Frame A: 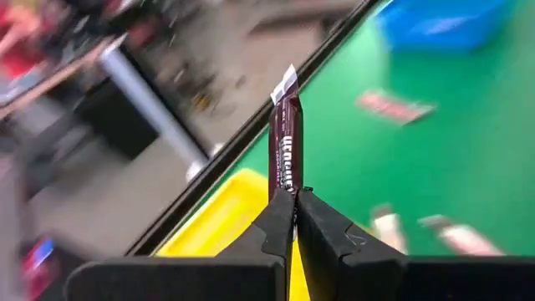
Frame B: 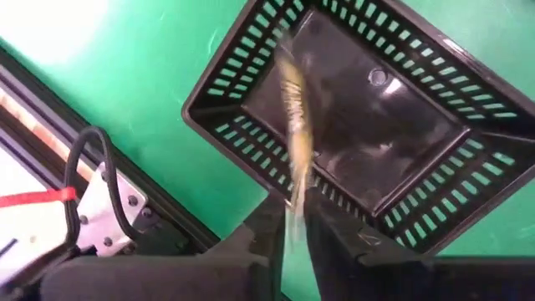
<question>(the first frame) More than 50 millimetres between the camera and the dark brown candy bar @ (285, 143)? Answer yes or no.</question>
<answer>Yes.</answer>
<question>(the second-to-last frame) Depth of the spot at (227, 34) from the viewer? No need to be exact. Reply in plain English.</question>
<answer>The range from the camera to the spot at (227, 34) is 4120 millimetres.</answer>
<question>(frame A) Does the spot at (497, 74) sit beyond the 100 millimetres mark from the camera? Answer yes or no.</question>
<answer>Yes.</answer>
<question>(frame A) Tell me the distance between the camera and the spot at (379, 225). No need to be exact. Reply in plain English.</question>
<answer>Relative to the camera, the spot at (379, 225) sits at a depth of 228 millimetres.</answer>
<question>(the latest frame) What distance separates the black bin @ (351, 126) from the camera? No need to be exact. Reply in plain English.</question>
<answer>The depth of the black bin @ (351, 126) is 177 millimetres.</answer>
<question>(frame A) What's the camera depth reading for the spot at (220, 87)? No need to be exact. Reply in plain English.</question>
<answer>The camera sees the spot at (220, 87) at a depth of 2882 millimetres.</answer>
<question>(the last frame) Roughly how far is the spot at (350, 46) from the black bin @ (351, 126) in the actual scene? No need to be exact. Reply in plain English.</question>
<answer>Measured in 3D, the distance from the spot at (350, 46) to the black bin @ (351, 126) is 49 millimetres.</answer>
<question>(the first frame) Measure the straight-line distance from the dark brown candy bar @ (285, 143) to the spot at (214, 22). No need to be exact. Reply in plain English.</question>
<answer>The actual distance between the dark brown candy bar @ (285, 143) and the spot at (214, 22) is close to 4993 millimetres.</answer>
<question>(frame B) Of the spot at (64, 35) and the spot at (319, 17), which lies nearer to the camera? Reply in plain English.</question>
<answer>Out of the spot at (64, 35) and the spot at (319, 17), closest to the camera is the spot at (319, 17).</answer>
